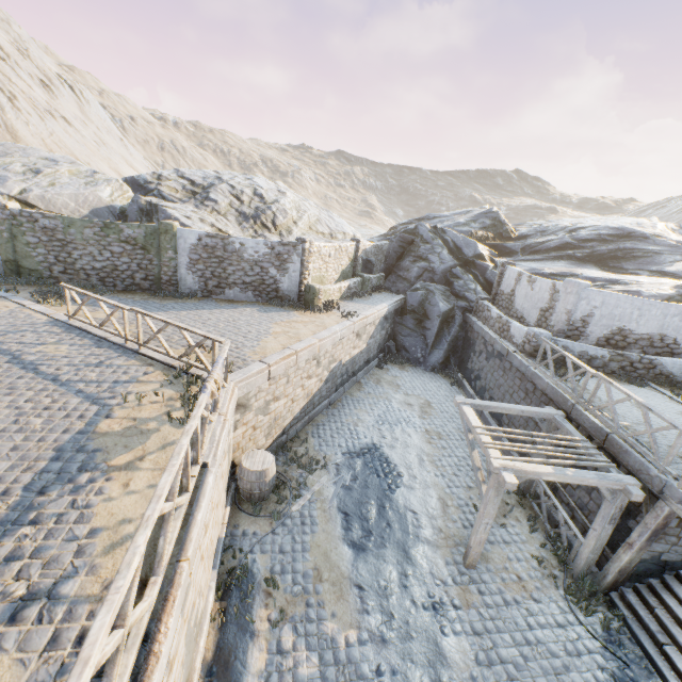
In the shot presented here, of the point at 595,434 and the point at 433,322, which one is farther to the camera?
the point at 433,322

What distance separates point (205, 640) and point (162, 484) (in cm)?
438

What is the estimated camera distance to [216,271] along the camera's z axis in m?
15.8

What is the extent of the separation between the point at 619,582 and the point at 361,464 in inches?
275

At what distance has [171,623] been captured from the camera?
3.74m

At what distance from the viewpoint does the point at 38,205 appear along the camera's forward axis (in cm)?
1550

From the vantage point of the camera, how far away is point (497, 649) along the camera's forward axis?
6828mm

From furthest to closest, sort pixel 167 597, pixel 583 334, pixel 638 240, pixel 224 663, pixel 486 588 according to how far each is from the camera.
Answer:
pixel 638 240
pixel 583 334
pixel 486 588
pixel 224 663
pixel 167 597

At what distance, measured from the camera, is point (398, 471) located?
1137cm

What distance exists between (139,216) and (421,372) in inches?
666

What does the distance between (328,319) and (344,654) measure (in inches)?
446

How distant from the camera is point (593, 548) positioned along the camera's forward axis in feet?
26.4

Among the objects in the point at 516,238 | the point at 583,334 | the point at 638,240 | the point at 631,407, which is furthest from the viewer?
the point at 516,238

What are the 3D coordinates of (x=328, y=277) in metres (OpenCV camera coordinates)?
(-0.68, -3.54, 19.02)

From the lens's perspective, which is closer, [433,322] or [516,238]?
[433,322]

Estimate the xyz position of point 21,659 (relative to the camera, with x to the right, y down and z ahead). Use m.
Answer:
(-3.10, 3.09, 3.31)

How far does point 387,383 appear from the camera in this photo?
1753 cm

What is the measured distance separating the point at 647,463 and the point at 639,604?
3171 mm

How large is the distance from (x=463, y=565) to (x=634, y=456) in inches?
191

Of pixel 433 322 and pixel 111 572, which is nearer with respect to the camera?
pixel 111 572

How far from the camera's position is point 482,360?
1703 centimetres

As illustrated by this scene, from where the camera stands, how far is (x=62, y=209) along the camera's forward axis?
16109 mm

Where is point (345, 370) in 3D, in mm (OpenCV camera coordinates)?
(221, 1352, 15727)
